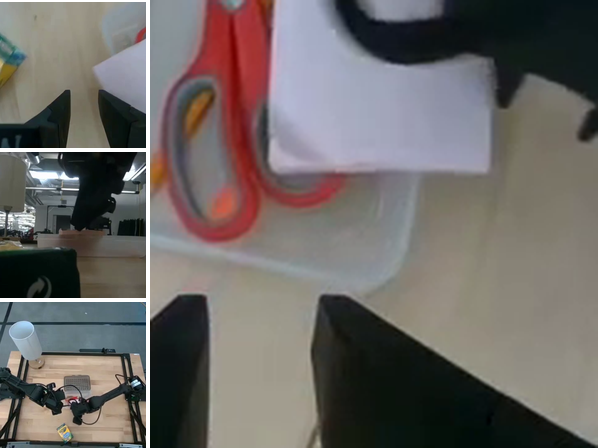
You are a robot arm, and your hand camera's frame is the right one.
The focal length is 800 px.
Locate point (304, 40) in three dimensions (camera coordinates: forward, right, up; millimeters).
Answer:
(302, -26, 69)

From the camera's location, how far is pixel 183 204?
0.318m

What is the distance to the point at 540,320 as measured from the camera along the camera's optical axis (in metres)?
0.335

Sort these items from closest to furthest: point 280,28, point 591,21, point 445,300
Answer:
point 591,21 → point 280,28 → point 445,300

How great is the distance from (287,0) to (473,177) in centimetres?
10.3

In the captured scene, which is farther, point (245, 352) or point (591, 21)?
point (245, 352)

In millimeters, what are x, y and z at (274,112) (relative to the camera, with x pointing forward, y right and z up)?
(296, -37, 41)

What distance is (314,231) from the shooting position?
329 mm

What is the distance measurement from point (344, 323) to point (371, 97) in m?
0.218

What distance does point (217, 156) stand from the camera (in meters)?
0.329

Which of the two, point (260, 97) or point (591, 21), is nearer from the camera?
point (591, 21)

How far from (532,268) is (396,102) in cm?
8.6

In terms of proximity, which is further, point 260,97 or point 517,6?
point 260,97

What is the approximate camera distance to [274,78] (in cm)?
29.6

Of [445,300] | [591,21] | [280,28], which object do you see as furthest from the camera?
[445,300]

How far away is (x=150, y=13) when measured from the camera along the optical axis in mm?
335

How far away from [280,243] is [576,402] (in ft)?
0.420

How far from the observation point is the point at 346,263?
329 mm

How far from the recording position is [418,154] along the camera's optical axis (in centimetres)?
30.9

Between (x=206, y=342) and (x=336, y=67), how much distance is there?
226 mm

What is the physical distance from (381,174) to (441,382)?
25.5 cm

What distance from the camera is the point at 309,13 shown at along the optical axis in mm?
304

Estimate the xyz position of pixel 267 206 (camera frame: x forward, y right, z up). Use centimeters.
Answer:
(32.8, -4.4, 0.7)
